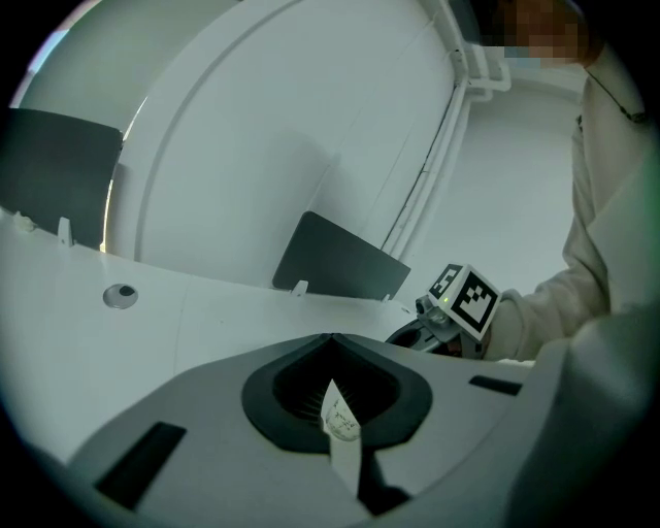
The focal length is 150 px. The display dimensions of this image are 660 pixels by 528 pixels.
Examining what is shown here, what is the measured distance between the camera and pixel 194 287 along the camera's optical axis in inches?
11.19

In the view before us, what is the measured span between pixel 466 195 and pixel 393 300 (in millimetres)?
826

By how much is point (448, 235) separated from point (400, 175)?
0.48 meters

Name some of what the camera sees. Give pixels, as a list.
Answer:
- small white slip (337,414)

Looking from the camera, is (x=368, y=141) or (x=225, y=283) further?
(x=368, y=141)

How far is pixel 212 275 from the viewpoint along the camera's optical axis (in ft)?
1.21

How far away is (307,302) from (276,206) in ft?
1.00

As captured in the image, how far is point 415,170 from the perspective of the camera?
0.71 meters

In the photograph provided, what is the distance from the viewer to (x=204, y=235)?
326 millimetres

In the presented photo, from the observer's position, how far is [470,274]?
0.14 metres

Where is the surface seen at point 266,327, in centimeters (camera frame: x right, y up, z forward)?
(-13.6, -13.8, 30.7)

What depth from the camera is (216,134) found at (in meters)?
0.25

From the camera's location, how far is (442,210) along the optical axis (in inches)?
32.04

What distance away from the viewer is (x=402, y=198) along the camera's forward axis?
73.9 centimetres

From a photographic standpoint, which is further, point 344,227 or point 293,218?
point 344,227

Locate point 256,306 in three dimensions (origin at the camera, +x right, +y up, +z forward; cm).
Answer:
(-17.8, -10.6, 34.8)

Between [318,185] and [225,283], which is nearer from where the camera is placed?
[225,283]

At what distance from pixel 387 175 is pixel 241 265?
0.68 m
